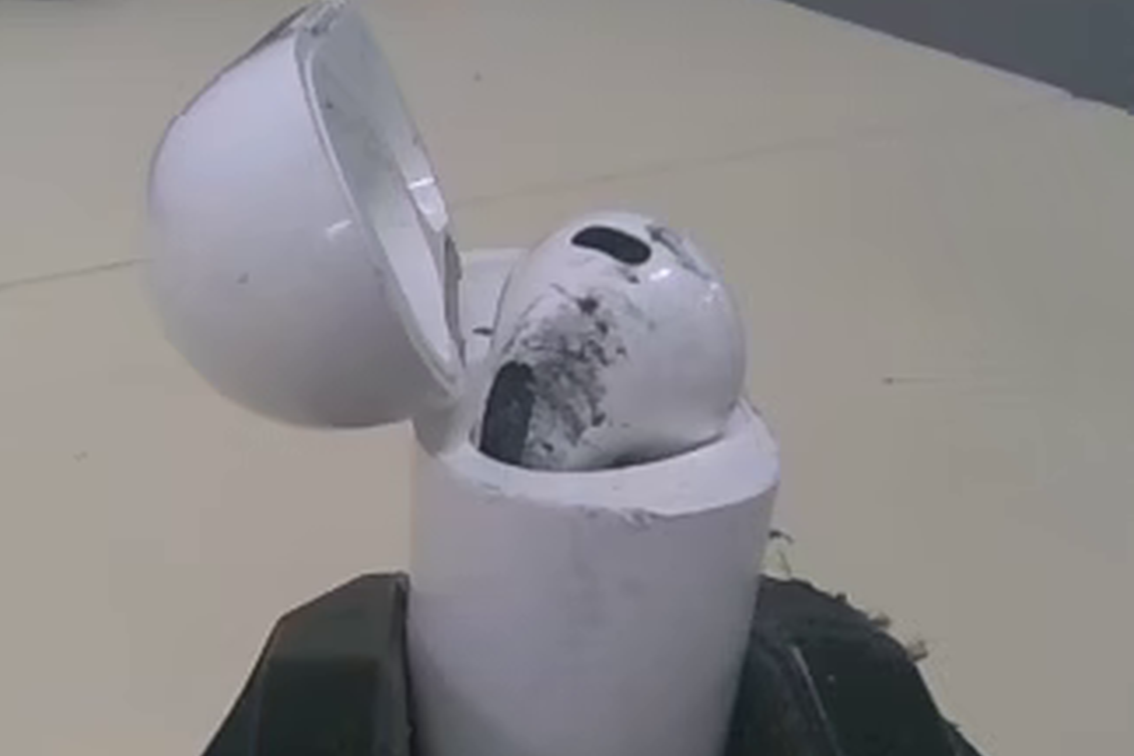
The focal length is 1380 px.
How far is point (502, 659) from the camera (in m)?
0.076
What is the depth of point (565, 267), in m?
0.074
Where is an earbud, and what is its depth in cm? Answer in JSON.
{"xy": [621, 348], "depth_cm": 7.2}
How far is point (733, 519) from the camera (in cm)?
7.3
